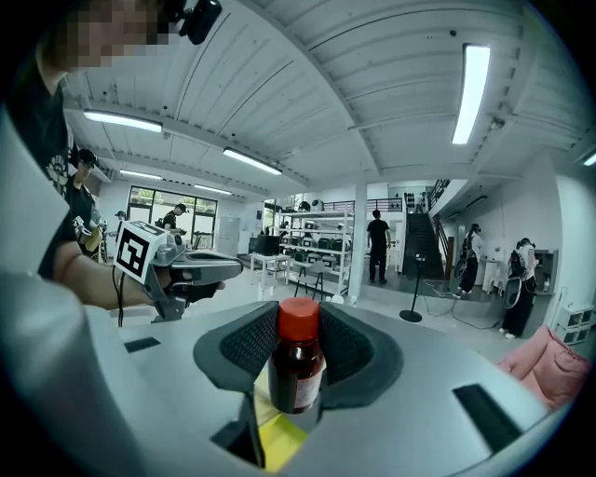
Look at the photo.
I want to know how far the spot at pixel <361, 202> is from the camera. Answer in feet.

9.8 feet

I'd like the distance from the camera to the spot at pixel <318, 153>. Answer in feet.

8.4 feet

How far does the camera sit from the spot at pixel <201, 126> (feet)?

5.6 feet

